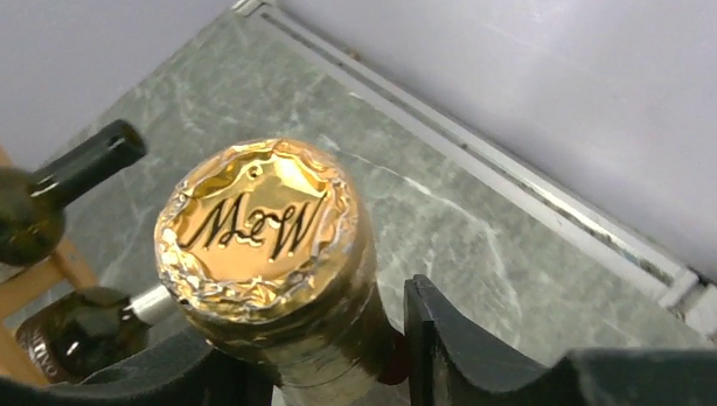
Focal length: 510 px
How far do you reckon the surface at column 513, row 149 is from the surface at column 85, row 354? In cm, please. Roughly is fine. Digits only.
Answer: 38
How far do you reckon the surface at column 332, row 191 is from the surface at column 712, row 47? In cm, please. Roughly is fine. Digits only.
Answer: 25
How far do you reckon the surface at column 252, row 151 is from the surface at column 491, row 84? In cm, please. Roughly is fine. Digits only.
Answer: 38
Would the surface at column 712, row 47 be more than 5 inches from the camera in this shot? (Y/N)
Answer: Y
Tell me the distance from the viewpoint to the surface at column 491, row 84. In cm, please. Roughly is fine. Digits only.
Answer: 43
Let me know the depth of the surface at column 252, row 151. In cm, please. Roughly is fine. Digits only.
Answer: 9
